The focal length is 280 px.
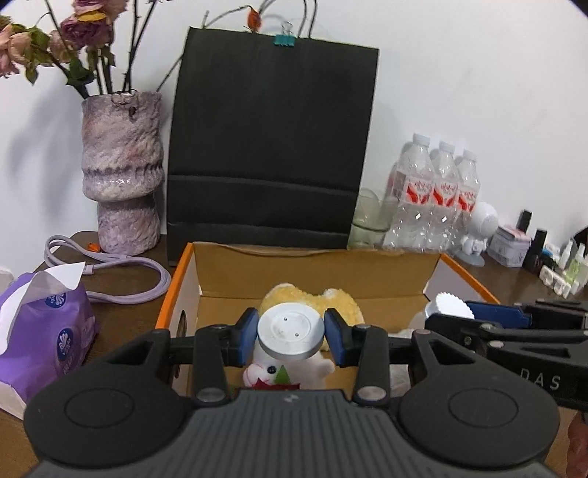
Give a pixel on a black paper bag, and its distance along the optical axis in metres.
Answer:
(272,147), 0.327 metres

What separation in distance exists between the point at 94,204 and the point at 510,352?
591 millimetres

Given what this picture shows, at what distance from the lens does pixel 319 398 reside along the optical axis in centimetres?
5.9

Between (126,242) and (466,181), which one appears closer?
(126,242)

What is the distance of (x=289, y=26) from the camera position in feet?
1.108

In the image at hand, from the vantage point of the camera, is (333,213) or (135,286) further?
(333,213)

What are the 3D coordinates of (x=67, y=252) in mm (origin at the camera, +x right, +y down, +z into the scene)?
(-374, 9, 345)

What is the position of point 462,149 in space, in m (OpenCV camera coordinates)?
(0.353, -0.203, 0.463)

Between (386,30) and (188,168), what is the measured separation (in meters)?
0.409

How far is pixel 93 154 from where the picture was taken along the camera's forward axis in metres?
0.279

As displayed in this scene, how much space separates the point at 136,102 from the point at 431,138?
0.498 meters

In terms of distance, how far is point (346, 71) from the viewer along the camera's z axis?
0.289 metres

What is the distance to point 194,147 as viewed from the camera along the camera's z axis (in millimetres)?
310

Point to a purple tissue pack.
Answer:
(47, 331)

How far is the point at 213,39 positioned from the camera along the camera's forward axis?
0.259 meters

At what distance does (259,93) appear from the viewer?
298 millimetres

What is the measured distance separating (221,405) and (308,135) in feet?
1.058

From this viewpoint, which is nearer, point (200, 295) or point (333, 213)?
point (200, 295)

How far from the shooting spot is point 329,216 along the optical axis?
0.370 metres

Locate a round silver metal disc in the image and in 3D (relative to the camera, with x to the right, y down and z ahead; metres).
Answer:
[290, 331], at (-0.001, 0.042, 0.133)
